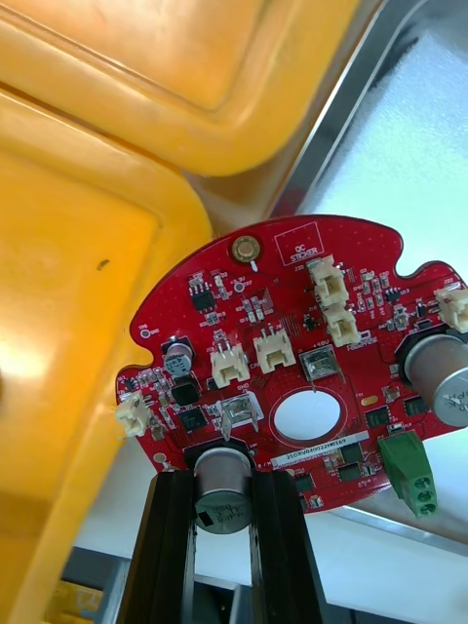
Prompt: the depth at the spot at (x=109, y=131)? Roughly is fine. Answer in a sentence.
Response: The camera sees the spot at (x=109, y=131) at a depth of 4 in.

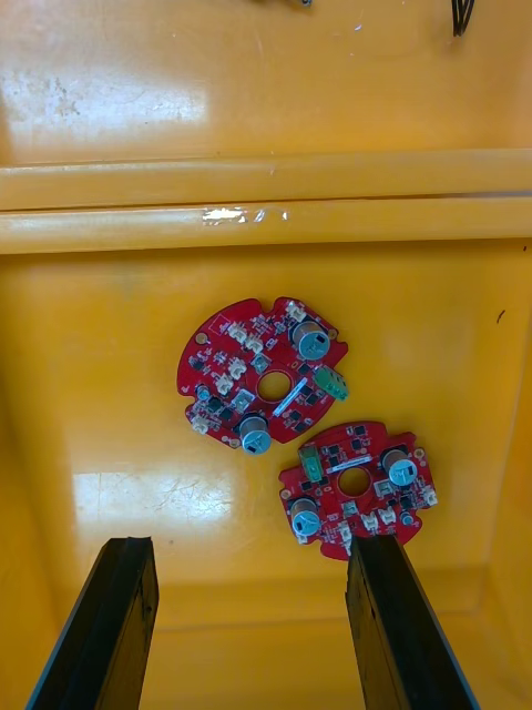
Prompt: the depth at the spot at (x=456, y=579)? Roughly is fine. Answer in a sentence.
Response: The camera sees the spot at (x=456, y=579) at a depth of 12 in.

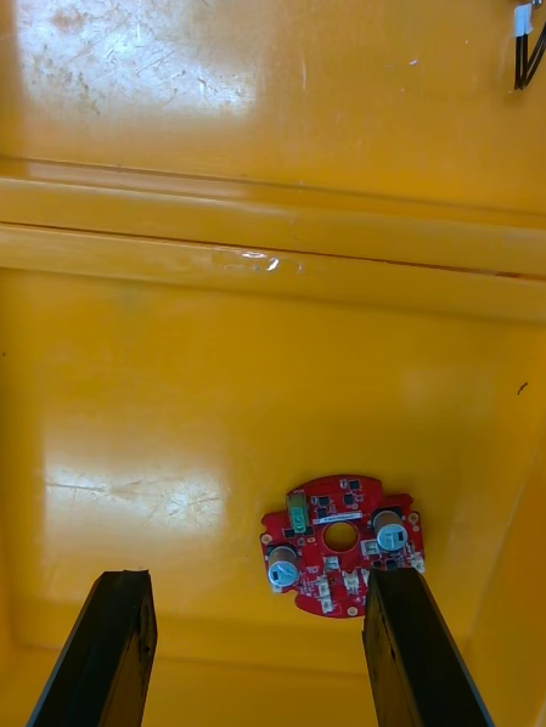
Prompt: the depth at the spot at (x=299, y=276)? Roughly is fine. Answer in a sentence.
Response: The camera sees the spot at (x=299, y=276) at a depth of 6 in.

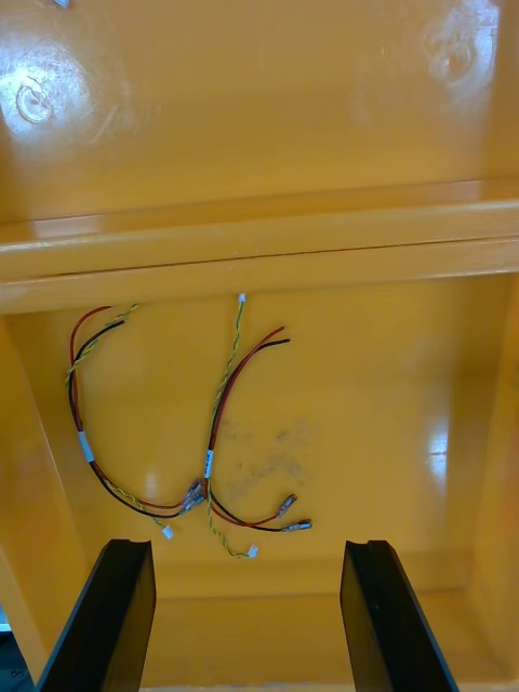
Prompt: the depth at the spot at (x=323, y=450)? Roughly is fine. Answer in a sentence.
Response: The camera sees the spot at (x=323, y=450) at a depth of 11 in.

